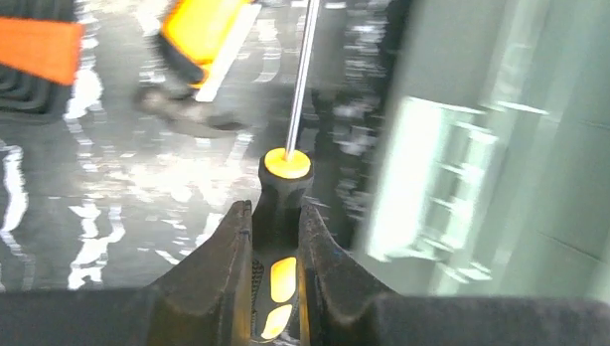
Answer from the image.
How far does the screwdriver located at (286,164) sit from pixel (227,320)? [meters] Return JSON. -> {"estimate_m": 0.072}
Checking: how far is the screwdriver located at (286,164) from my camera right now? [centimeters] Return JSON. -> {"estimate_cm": 13.1}
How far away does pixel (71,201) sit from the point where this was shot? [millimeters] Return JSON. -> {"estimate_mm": 240}
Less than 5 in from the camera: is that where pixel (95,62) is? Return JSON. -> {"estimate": false}
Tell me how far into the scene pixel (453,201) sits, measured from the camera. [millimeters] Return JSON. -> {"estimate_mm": 243}
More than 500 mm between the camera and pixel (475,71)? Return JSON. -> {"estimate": false}
